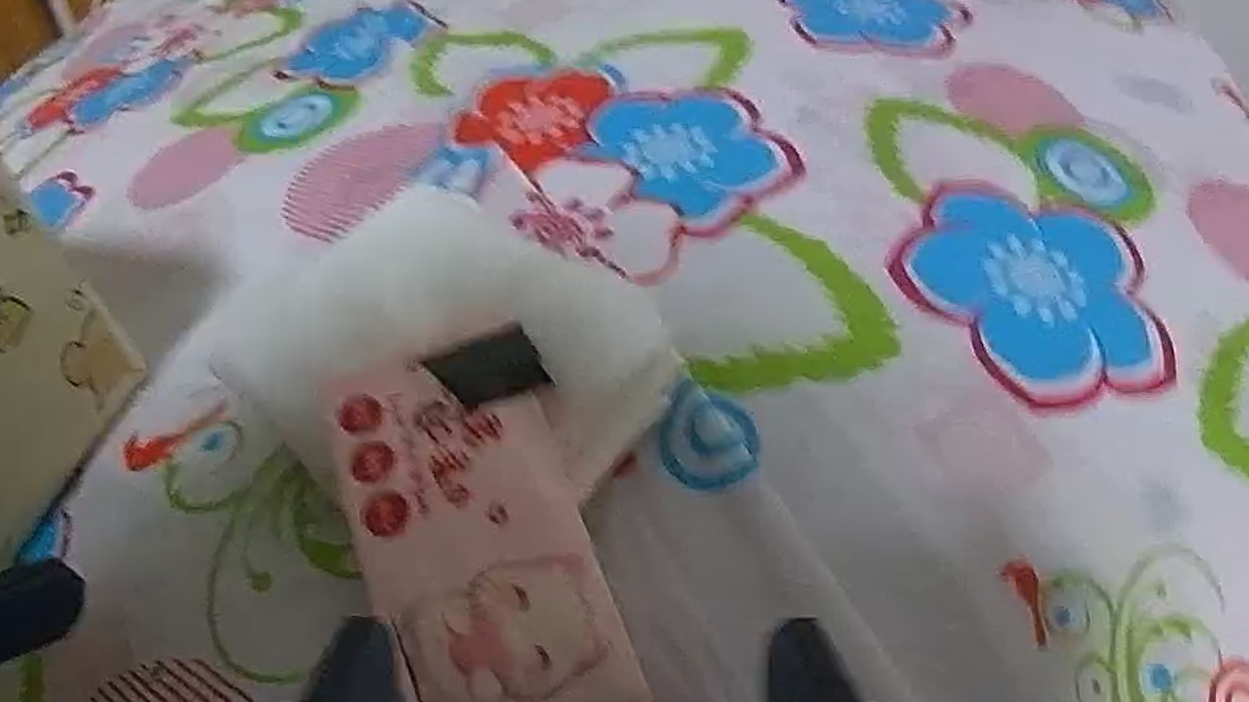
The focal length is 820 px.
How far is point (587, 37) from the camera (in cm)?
29.1
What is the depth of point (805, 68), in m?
0.260
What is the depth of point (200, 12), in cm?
40.0
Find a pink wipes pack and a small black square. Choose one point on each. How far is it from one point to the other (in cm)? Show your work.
Pink wipes pack: at (506, 610), depth: about 13.3 cm
Small black square: at (489, 368), depth: about 15.3 cm
Offset in the image plane: about 4.2 cm
Depth offset = 15.3 - 13.3 = 2.0 cm
Total distance = sqrt(offset in the image plane^2 + depth offset^2) = sqrt(4.2^2 + 2.0^2) = 4.7 cm
